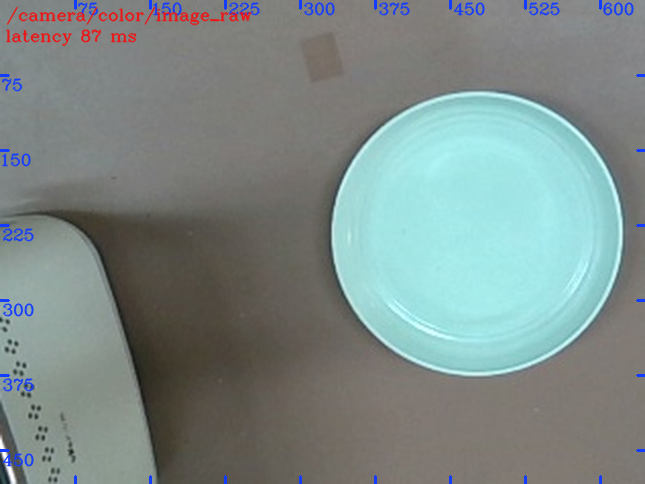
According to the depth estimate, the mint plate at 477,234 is 54.9 cm from the camera.
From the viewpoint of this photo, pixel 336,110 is 55.2 cm away.
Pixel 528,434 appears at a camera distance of 58.3 cm.
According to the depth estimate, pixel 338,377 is 59.4 cm from the camera.
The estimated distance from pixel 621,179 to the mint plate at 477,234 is 10.9 cm.
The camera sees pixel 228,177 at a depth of 57.3 cm.
